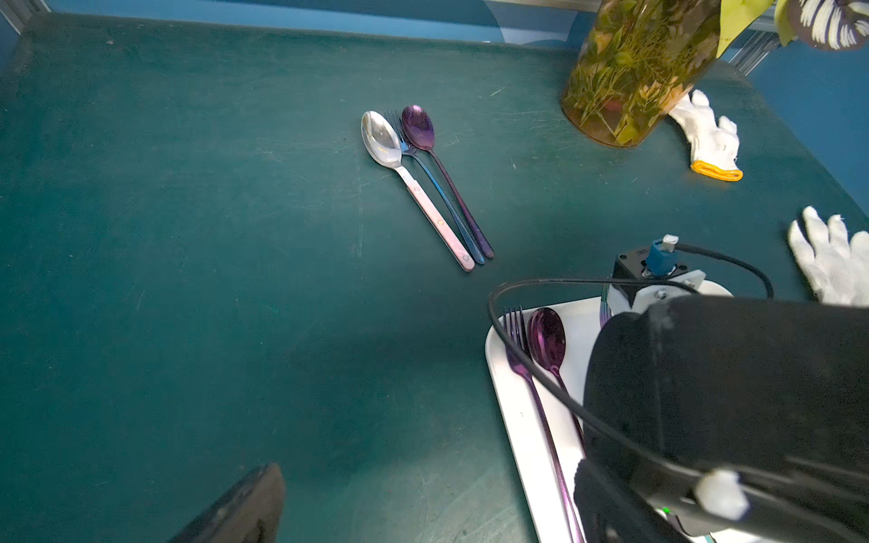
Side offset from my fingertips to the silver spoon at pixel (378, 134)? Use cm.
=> Best guess: 5.6 cm to the left.
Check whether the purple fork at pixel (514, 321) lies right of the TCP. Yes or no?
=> yes
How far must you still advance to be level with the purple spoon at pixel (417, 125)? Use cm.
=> That'd be 33.4 cm.
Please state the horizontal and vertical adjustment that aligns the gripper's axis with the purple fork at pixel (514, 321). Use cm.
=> It's 8.0 cm to the right and 6.5 cm down in the gripper's frame.
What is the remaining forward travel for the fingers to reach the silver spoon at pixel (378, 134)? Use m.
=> That'd be 0.311 m.
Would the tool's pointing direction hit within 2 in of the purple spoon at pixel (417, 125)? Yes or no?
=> no
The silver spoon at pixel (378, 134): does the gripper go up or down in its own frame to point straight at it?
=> The gripper should go up.
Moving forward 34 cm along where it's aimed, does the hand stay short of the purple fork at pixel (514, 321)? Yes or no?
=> no
